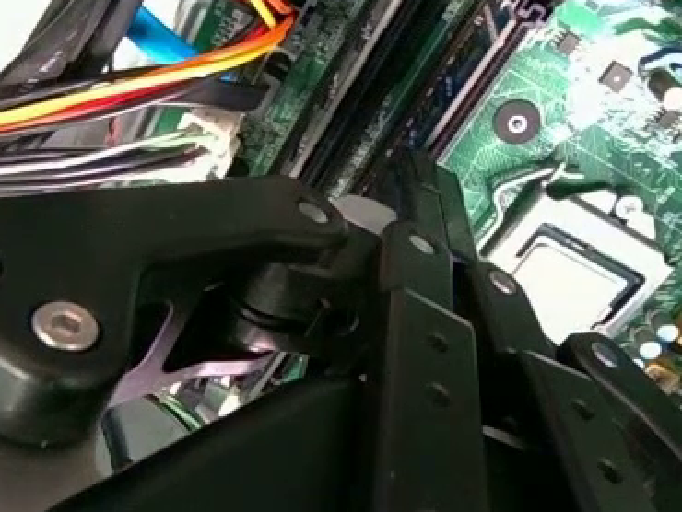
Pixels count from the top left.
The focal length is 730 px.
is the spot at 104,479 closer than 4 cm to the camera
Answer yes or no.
No
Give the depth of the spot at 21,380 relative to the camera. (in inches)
2.7
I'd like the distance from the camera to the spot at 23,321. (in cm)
7.3
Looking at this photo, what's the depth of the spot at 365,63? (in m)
0.170
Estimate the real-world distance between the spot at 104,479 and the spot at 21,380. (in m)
0.012
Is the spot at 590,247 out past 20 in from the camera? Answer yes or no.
No
